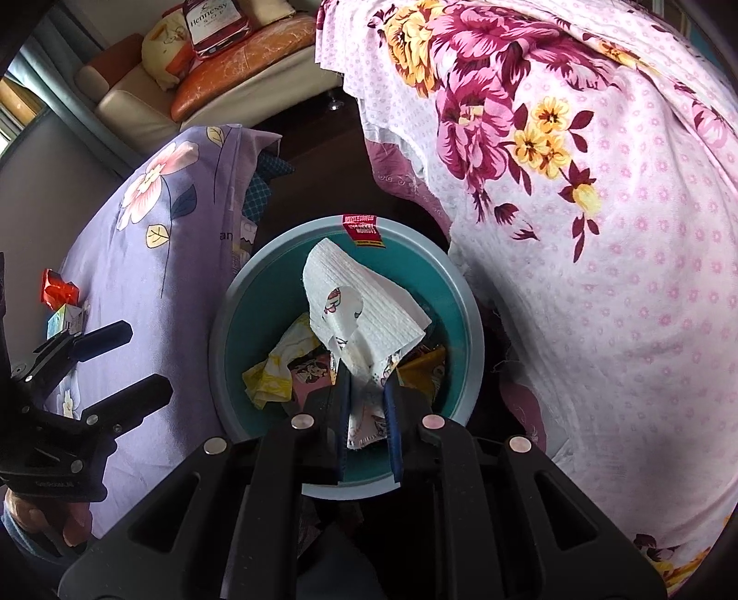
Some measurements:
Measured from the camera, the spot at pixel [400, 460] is 66 mm away.
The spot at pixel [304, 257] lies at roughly 271 mm from the camera.
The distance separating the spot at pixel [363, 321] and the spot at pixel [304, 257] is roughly 182 mm.
